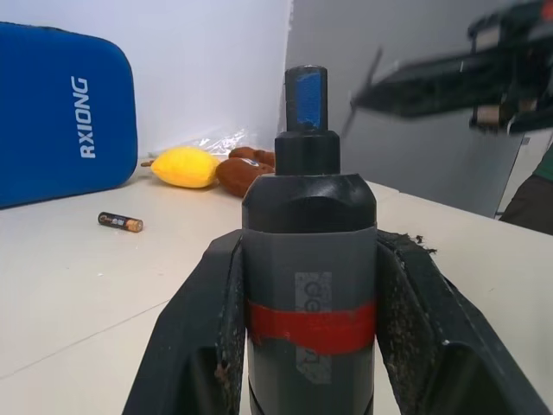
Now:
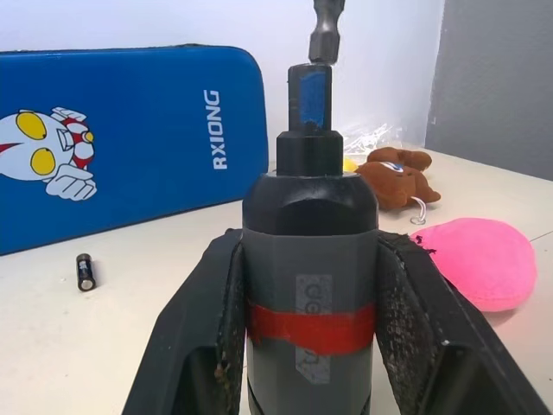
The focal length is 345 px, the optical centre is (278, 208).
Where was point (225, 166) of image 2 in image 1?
[93, 155]
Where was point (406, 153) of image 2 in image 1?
[261, 152]
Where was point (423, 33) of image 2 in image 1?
[272, 54]
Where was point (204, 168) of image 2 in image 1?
[71, 156]
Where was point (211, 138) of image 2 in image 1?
[78, 126]
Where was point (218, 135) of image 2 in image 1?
[86, 123]
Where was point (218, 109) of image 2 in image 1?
[86, 97]
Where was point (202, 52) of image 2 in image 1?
[70, 39]
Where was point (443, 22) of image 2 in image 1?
[288, 48]
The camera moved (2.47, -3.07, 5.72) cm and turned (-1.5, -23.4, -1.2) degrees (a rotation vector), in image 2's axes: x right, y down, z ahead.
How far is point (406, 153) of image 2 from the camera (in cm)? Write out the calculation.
Match in image 1: (261, 152)
Lens distortion: small
With the camera's turn undone = (261, 152) rotated by (1.5, 23.4, 1.2) degrees = (409, 140)
Shift in y = 140 - 153 = -13 px
Pixels from centre = 140 - 208 = -68 px
Depth = (focal length * move down - pixels from centre * move ahead) / shift = (345 * (-3.07) - (-68) * 5.72) / (-13) = (-1059.15 - (-388.96)) / (-13) = -670.19 / (-13) = 51.6 cm
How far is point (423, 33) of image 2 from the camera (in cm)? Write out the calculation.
Match in image 1: (272, 54)
Lens distortion: small
With the camera's turn undone = (272, 54) rotated by (1.5, 23.4, 1.2) degrees = (425, 31)
Shift in x = 425 - 423 = 2 px, too small to triangulate
Estimated depth ~ 72.1 cm
